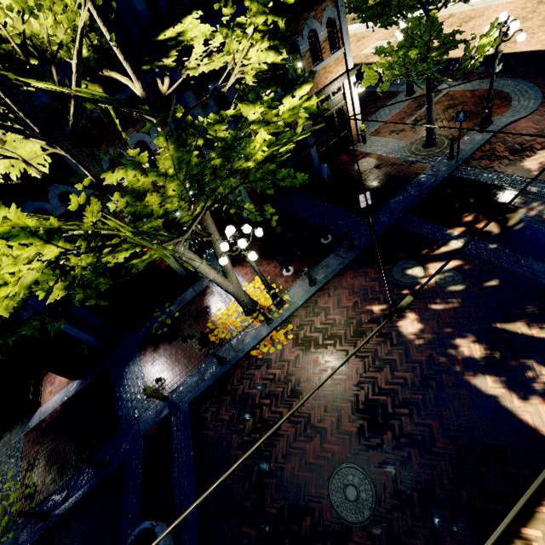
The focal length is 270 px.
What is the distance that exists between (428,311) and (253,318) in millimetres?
5440

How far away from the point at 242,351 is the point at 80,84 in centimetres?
749

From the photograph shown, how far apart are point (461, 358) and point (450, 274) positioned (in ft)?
8.34

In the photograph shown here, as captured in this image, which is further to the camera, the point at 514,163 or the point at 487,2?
the point at 487,2

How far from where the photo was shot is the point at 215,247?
26.3 feet

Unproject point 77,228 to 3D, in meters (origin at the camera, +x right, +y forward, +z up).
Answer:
(-2.56, 3.57, 0.57)

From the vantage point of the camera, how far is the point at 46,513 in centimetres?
787

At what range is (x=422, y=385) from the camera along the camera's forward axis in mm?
6539

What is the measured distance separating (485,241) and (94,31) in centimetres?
1187

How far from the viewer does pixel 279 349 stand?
860 cm

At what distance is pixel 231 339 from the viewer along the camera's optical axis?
8.63 meters

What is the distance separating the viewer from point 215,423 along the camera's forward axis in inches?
311

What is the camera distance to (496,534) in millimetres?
1533

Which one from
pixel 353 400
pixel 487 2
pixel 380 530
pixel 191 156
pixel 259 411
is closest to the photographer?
pixel 191 156

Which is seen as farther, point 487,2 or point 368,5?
point 487,2

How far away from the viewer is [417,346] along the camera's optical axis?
7129mm

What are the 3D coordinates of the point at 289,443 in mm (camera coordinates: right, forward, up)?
(438, 6840, -4286)

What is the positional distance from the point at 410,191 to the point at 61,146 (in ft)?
35.5

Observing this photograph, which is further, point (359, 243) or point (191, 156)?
point (359, 243)

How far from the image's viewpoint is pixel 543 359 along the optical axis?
5984 millimetres

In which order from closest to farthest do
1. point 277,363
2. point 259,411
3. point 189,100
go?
point 259,411 < point 277,363 < point 189,100

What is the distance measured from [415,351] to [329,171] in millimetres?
9033

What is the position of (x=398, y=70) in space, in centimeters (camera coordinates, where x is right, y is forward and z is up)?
(497, 1072, 796)
